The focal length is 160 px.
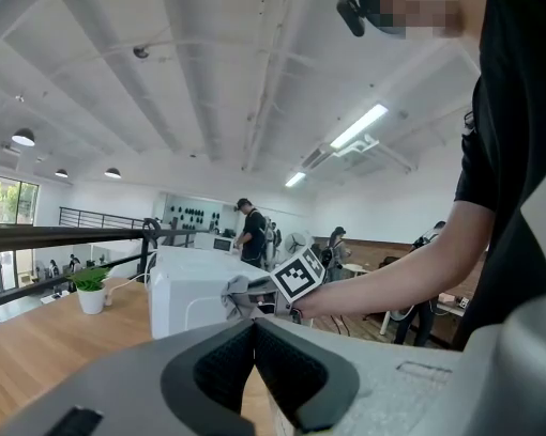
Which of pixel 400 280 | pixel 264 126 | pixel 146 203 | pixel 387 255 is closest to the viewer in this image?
pixel 400 280

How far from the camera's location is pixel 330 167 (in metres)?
3.91

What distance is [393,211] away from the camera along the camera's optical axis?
2992 mm

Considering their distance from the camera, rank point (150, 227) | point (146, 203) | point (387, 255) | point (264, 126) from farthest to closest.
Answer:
point (146, 203)
point (264, 126)
point (387, 255)
point (150, 227)

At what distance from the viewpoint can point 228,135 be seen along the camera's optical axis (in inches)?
158.71

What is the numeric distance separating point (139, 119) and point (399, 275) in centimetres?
542.1

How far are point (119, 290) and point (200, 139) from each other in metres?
4.80

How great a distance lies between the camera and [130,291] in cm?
55.6

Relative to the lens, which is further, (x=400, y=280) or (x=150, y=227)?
(x=150, y=227)

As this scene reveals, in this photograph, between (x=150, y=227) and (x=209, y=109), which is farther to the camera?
(x=209, y=109)

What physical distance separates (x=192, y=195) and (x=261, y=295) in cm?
541.6

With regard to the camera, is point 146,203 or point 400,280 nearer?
point 400,280

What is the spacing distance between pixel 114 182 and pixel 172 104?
12.595 ft

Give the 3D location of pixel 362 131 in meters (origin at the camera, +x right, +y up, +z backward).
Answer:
(1.402, 1.359, -2.295)

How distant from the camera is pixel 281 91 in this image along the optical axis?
2464 mm

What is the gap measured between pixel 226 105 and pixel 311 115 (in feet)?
5.60

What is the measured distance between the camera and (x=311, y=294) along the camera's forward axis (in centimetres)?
26.6

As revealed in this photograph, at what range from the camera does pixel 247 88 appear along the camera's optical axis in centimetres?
251.2

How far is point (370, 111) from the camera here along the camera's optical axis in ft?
5.82

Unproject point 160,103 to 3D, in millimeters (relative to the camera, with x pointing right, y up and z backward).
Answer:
(-2468, 2733, -2829)

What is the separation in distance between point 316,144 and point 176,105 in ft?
11.01

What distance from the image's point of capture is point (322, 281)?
271 millimetres

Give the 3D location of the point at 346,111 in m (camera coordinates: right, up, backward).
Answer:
(1.318, 1.899, -2.573)
